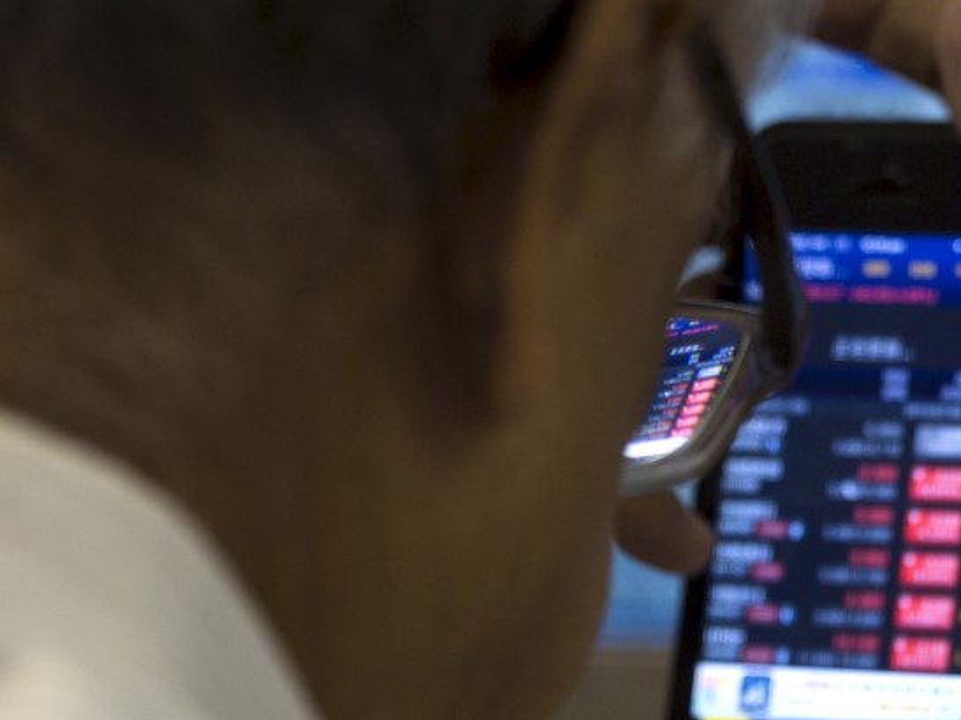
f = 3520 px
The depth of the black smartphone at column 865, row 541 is 58 cm.
